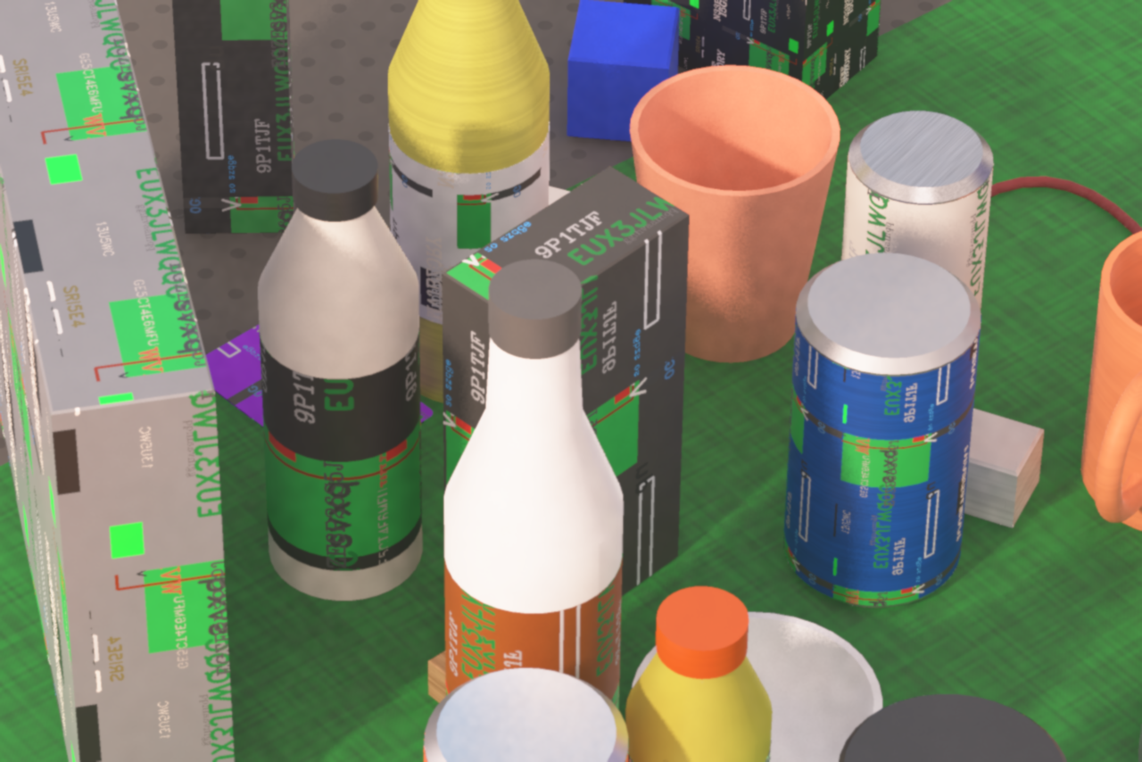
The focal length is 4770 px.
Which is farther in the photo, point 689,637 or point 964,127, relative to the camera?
point 964,127

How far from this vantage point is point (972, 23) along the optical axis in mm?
2027

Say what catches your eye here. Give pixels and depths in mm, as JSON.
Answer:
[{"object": "cup", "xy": [740, 197], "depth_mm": 1791}, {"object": "bottle", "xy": [341, 385], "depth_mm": 1689}]

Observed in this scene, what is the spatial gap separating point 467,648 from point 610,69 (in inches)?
15.53

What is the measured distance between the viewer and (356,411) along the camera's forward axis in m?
1.698

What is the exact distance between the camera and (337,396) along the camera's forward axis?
169.2 cm

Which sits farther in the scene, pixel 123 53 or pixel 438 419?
pixel 438 419

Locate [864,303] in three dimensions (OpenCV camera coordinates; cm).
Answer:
(10.5, -2.7, 170.0)

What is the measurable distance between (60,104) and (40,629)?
212mm

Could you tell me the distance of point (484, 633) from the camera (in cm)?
160.2

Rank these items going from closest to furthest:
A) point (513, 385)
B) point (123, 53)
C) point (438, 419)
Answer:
point (513, 385), point (123, 53), point (438, 419)

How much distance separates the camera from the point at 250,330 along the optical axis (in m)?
1.871

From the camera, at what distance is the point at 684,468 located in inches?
71.43

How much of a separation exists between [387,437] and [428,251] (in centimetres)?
10.7

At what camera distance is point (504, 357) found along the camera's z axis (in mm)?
1541

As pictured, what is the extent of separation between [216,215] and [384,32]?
0.491ft

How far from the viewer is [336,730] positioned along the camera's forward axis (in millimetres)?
1708

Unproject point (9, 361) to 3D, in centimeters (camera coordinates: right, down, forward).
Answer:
(-20.2, -0.7, 171.6)
